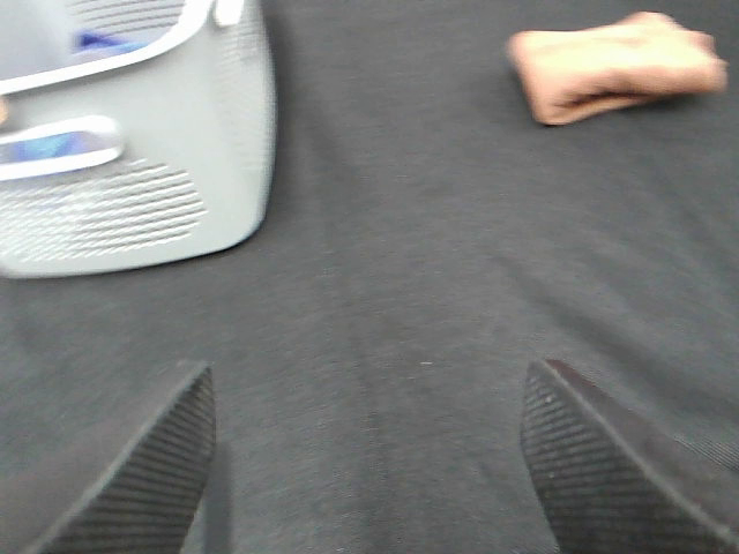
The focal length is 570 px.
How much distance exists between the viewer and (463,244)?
1.515ft

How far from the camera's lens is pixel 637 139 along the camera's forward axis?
20.29 inches

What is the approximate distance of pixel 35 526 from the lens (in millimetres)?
63

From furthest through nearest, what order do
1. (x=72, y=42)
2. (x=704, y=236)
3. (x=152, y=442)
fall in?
1. (x=72, y=42)
2. (x=704, y=236)
3. (x=152, y=442)

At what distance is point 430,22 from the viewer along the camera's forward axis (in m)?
0.678

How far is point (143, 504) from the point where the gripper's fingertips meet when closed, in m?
0.048

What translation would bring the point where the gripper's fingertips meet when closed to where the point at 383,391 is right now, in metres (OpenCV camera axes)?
(0.011, 0.064, 0.267)

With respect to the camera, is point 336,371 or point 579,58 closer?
point 336,371

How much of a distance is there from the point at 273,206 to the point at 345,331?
0.154 meters

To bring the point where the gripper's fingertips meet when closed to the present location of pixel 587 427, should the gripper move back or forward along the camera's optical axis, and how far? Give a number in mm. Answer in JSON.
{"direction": "back", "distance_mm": 29}

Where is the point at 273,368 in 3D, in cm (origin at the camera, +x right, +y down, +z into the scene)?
(-6.8, 8.4, 40.9)

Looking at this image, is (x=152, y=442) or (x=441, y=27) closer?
(x=152, y=442)

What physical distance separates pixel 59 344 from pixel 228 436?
0.549 ft

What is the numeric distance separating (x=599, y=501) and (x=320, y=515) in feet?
0.944

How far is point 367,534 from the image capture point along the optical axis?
0.332 meters

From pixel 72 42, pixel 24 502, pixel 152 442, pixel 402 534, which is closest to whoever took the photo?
pixel 24 502

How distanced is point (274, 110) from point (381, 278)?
0.255 metres

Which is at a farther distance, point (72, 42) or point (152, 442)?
point (72, 42)

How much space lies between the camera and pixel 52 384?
0.423 m

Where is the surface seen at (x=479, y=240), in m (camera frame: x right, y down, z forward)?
(0.091, -0.009, 0.463)

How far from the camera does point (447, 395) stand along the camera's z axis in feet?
1.251

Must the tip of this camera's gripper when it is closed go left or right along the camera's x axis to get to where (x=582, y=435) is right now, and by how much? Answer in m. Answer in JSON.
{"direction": "right", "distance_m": 0.035}

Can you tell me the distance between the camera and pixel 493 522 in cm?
32.9

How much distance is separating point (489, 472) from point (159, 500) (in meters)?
0.291

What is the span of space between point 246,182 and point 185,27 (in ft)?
0.438

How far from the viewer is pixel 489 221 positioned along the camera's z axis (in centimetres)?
47.5

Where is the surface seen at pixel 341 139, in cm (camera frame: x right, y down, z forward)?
(-2.6, -11.2, 56.4)
